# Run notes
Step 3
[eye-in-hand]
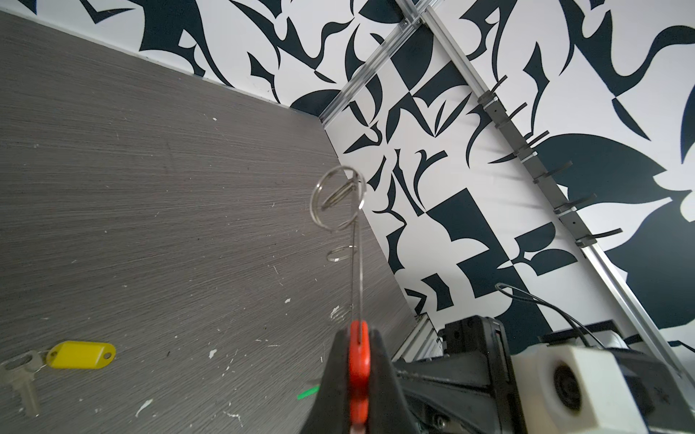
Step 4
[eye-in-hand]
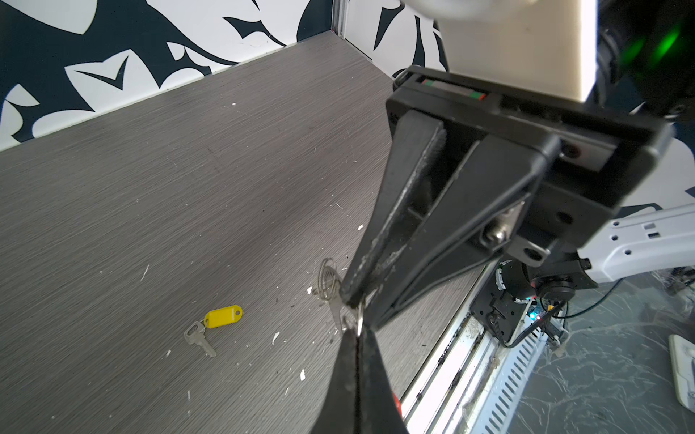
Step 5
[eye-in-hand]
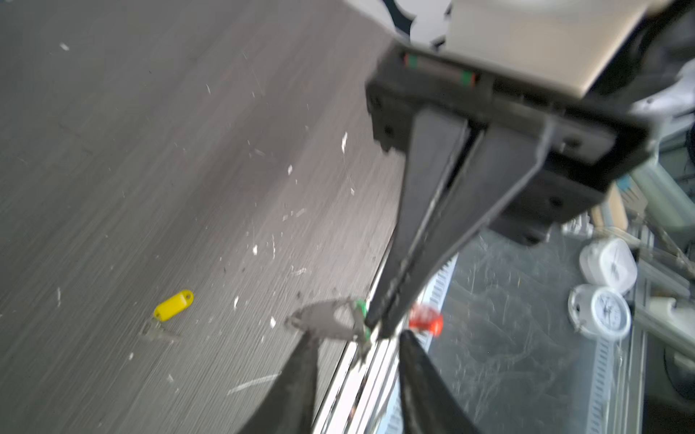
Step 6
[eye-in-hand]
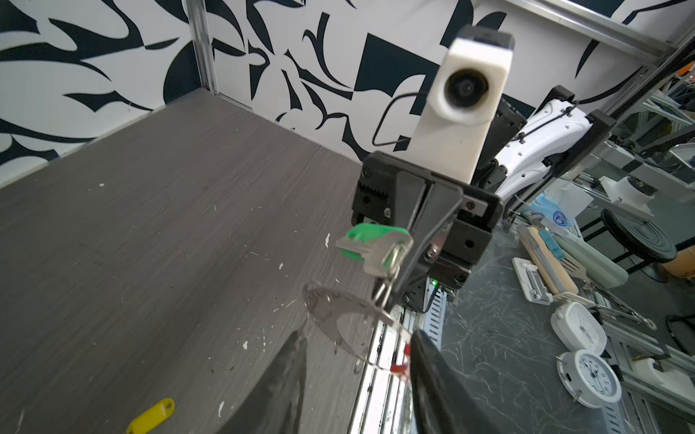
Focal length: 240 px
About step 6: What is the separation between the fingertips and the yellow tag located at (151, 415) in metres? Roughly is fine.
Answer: 0.39
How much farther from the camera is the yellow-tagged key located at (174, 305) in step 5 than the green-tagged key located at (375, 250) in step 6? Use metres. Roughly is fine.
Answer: 0.22
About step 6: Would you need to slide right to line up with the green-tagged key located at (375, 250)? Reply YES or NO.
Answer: YES
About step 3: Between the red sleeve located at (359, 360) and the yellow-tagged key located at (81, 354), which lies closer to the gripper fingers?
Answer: red sleeve
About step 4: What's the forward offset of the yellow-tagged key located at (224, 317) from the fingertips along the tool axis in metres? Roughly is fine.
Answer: 0.18
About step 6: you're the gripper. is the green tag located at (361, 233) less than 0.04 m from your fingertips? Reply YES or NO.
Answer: NO
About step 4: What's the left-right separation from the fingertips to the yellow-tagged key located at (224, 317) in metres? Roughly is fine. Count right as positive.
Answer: -0.19
